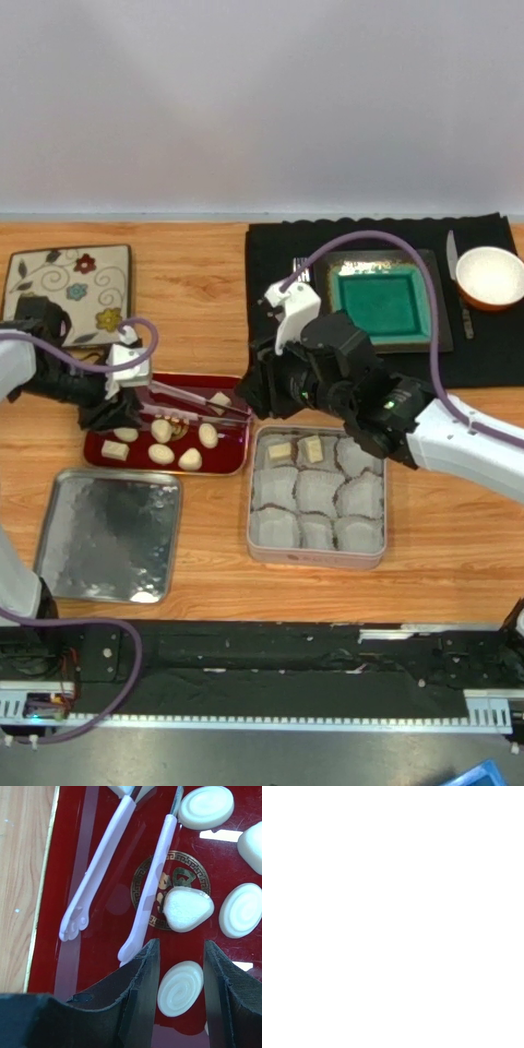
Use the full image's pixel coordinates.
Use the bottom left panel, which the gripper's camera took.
Looking at this photo, what's the depth of the spiral-topped chocolate at x=180, y=987? (Unit: cm) Digits only.
Answer: 17.0
Looking at this photo, what's the depth of the point at x=69, y=971? (Unit: cm) Digits only.
Answer: 20.2
Looking at this photo, what's the depth of the point at x=178, y=886? (Unit: cm) Digits only.
Answer: 18.2
Looking at this photo, what's the depth of the point at x=60, y=977? (Unit: cm) Digits only.
Answer: 20.3
Looking at this photo, what's the depth of the point at x=151, y=952? (Unit: cm) Digits only.
Answer: 12.2
Looking at this photo, what's the depth of the point at x=8, y=836? (Unit: cm) Digits only.
Answer: 21.5
